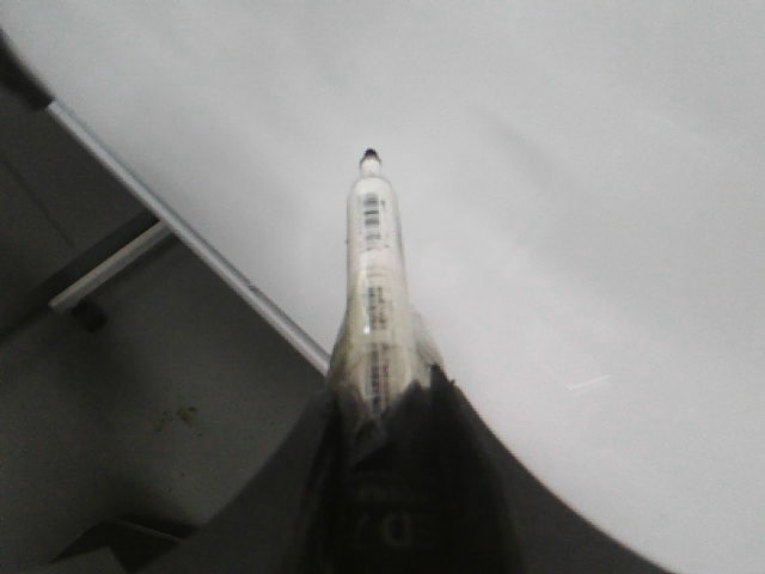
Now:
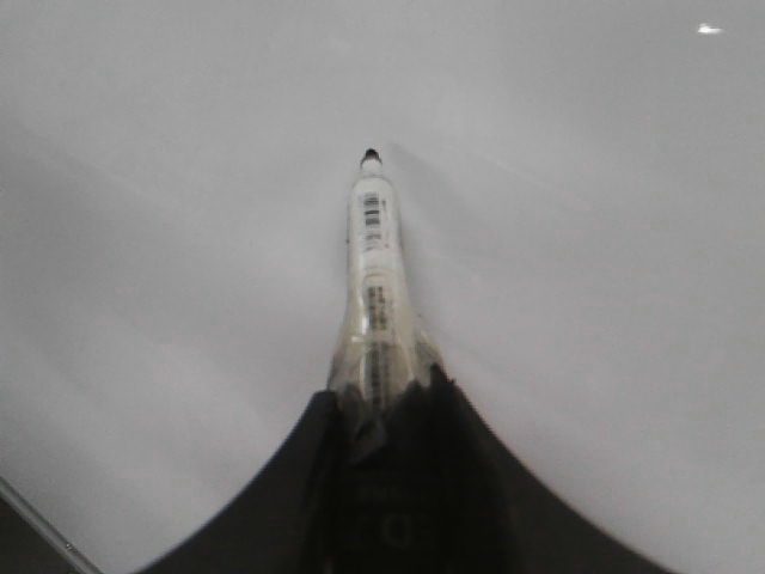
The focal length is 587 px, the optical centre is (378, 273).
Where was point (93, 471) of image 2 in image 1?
[293, 207]
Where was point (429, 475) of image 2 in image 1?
on the gripper
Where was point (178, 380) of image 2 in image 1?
[405, 96]
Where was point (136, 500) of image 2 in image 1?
[334, 229]
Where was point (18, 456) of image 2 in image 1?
[213, 206]
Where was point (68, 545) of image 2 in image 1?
[248, 292]
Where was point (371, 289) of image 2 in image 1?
moved
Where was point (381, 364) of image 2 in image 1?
moved
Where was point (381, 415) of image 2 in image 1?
on the gripper
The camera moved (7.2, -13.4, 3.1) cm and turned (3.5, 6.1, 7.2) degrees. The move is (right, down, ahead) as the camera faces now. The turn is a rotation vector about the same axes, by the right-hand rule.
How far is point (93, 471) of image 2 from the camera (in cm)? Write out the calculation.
Same point in image 1: (293, 207)
Lens distortion: small
Corrected for the turn = (293, 207) rotated by (-3.5, -6.1, -7.2) degrees = (223, 257)
Shift in y = 257 - 471 = -214 px
Pixels from centre = 257 - 273 = -16 px
Depth = (focal length * move down - pixels from centre * move ahead) / shift = (587 * (-13.4) - (-16) * 3.1) / (-214) = (-7865.8 - (-49.6)) / (-214) = -7816.2 / (-214) = 36.5 cm
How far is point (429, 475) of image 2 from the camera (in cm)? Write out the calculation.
Same point in image 1: it moves with the camera, so can't triangulate
Depth by eye ≈ 8.3 cm
